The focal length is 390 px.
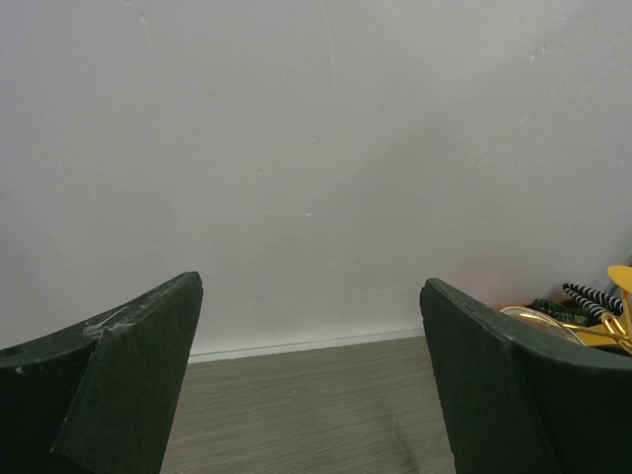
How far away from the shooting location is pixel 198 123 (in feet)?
1.334

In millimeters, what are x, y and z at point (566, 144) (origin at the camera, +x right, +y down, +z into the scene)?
(368, -138, 562)

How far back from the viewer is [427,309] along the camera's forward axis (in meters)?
0.142

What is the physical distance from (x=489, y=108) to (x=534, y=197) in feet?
0.644

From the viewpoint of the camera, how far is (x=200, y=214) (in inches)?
18.30

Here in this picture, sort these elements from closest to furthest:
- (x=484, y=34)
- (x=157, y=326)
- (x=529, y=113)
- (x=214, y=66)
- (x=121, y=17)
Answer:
(x=157, y=326) < (x=121, y=17) < (x=214, y=66) < (x=484, y=34) < (x=529, y=113)

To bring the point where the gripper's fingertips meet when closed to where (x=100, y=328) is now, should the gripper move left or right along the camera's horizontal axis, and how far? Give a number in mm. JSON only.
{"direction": "left", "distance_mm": 48}

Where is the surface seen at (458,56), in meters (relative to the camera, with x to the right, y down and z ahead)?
(0.166, -0.211, 0.445)

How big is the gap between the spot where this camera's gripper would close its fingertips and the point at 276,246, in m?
0.375

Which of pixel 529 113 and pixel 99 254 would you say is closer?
pixel 99 254

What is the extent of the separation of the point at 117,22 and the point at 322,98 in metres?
0.207

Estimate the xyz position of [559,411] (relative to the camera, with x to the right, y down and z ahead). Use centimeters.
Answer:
(4.2, 3.0, 6.6)

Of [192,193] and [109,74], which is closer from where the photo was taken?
[109,74]

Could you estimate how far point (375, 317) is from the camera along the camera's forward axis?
25.89 inches

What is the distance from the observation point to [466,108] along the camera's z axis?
1.592ft

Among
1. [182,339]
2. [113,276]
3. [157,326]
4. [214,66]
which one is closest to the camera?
[157,326]

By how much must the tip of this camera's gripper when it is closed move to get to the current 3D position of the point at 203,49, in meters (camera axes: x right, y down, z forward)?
(-0.106, -0.199, 0.220)

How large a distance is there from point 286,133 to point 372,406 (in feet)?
1.276

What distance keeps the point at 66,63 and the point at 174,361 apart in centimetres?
34.7

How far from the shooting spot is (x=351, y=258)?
1.871ft

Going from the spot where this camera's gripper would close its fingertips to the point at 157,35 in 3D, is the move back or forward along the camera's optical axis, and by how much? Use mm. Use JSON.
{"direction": "forward", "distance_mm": 202}

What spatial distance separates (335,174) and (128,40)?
0.846 ft

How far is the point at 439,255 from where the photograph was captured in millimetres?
619

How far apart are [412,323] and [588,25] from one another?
19.58 inches

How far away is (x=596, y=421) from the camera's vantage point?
59 millimetres

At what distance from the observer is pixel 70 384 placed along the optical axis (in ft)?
0.231

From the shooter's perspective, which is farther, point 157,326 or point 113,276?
point 113,276
